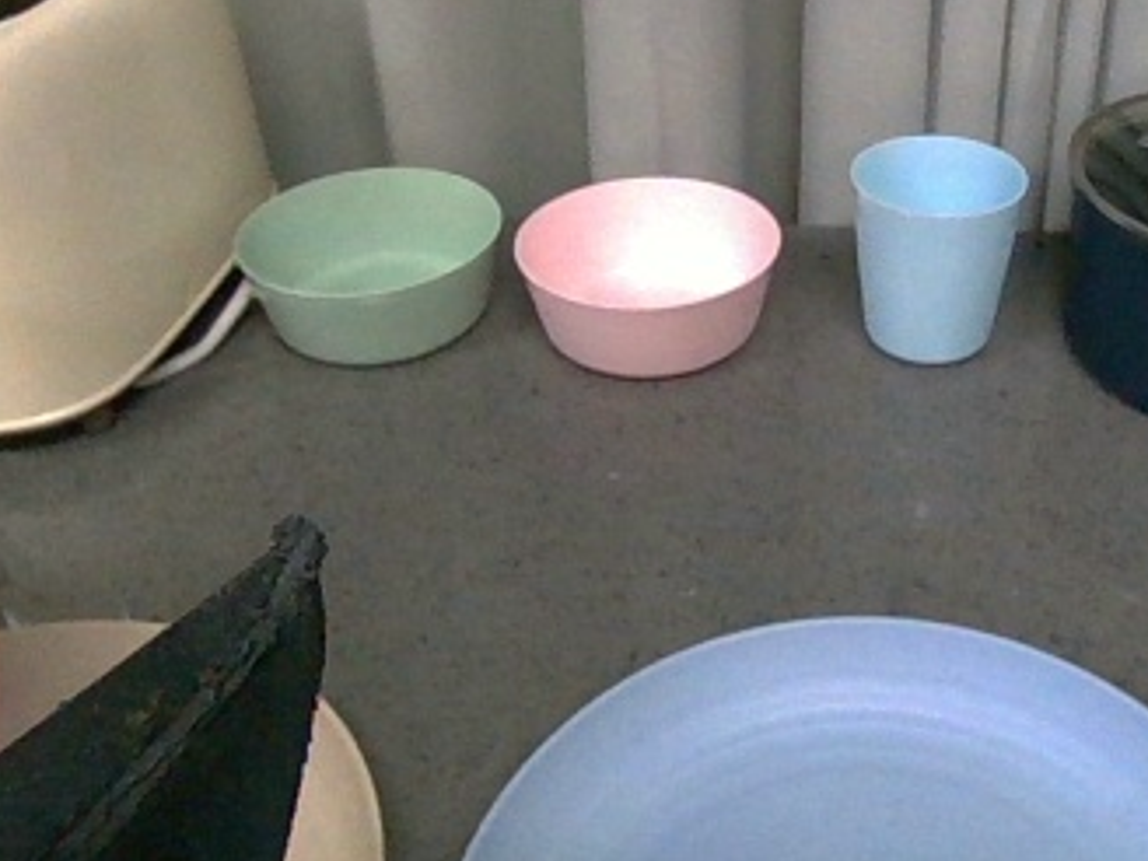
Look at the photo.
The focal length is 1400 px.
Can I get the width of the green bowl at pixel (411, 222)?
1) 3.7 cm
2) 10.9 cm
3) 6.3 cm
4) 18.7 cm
2

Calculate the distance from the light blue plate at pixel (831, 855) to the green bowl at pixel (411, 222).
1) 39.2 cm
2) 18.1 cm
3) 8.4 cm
1

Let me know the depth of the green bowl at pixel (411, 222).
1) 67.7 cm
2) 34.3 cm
1

